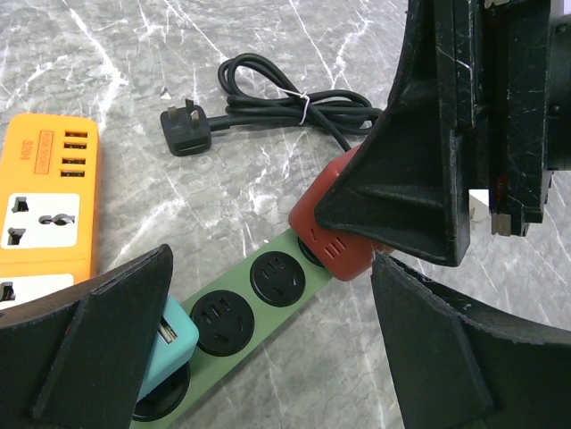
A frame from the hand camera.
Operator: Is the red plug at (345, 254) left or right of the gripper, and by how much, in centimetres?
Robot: Right 4.0 centimetres
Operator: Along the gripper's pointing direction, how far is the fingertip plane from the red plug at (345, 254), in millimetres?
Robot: 29 millimetres
